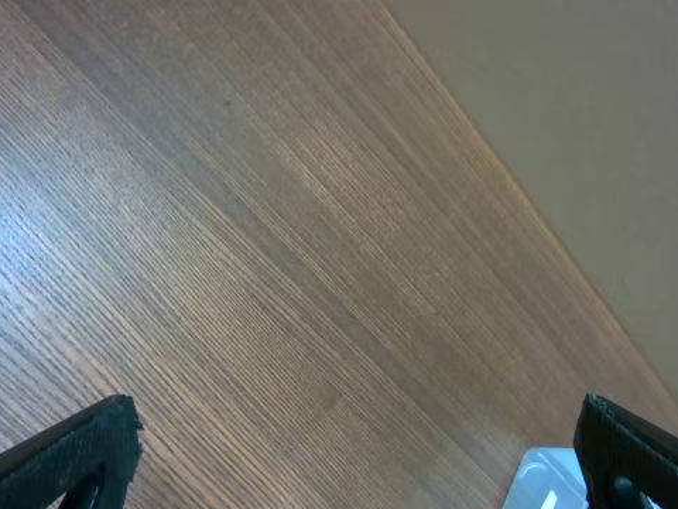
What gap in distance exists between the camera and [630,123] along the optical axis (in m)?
0.359

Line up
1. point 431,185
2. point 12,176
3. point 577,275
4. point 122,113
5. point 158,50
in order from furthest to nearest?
point 577,275, point 431,185, point 158,50, point 122,113, point 12,176

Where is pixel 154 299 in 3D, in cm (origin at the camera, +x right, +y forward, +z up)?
(-10.2, 25.8, -2.5)

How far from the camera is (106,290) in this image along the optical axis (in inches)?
9.76

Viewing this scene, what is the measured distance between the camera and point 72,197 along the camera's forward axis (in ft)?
0.831

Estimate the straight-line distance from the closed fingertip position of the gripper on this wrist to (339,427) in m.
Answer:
0.208

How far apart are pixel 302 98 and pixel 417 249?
0.146 meters

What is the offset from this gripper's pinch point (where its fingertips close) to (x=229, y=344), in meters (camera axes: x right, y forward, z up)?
(-0.067, 0.176, -0.018)

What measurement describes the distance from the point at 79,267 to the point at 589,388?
0.427 metres

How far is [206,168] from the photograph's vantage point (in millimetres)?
296

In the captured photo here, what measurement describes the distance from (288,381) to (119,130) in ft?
0.591

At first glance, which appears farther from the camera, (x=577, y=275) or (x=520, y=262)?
(x=577, y=275)

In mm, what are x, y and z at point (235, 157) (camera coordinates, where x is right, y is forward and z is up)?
(-69, 308, 64)

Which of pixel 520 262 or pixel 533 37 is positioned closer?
pixel 533 37

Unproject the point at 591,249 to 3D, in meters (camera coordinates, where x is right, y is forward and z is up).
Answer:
(0.253, 0.446, 0.005)

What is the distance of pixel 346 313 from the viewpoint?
1.034 ft

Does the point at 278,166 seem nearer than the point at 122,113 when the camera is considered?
No

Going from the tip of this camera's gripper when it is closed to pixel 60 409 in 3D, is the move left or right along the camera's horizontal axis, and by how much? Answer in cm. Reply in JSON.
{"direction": "left", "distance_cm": 13.7}

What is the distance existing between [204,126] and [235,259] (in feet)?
0.299

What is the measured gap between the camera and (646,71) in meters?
0.332

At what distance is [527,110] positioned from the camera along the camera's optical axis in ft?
1.337

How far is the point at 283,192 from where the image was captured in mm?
318

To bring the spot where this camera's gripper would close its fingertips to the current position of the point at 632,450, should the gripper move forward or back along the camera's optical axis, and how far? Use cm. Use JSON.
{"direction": "back", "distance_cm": 2.2}

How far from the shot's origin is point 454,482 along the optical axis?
317 millimetres

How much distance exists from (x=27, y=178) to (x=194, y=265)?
0.094m

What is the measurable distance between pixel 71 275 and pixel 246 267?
0.094 metres

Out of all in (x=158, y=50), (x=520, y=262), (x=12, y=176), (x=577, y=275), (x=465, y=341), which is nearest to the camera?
(x=12, y=176)
